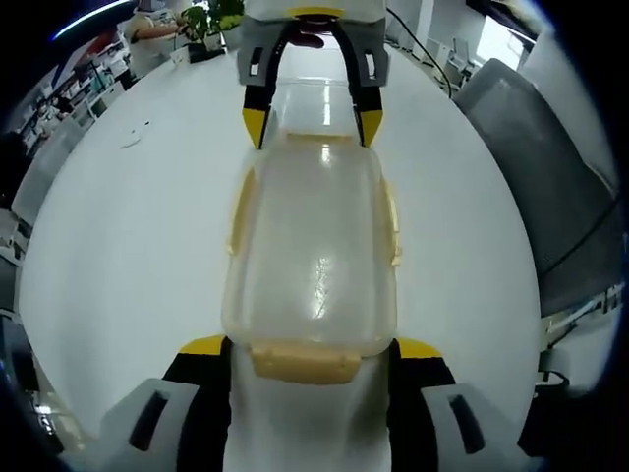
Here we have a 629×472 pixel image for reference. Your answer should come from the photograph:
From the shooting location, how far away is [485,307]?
125 mm

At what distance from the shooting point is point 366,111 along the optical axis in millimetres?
141

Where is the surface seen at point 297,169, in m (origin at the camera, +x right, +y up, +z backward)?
(-0.012, 0.065, -0.174)

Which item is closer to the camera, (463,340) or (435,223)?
(463,340)

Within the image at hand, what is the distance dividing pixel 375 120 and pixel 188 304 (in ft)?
0.69

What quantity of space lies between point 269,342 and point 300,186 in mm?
121

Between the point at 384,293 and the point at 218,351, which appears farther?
the point at 384,293

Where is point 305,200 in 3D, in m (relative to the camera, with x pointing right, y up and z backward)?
(-0.005, 0.034, -0.162)

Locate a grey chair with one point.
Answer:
(550,177)

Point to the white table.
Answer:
(118,246)

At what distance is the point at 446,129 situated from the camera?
0.22 meters

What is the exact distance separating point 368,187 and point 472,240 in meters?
0.11

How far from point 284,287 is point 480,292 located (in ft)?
0.53

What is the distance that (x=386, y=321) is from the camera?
0.13 meters

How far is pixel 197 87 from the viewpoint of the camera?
0.941ft

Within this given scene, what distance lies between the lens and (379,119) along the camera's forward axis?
14.9 cm

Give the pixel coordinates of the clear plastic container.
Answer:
[314, 236]

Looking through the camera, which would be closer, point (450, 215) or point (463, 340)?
point (463, 340)

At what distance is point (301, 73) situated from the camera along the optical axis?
28.1cm

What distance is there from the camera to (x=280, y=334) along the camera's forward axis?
122 mm
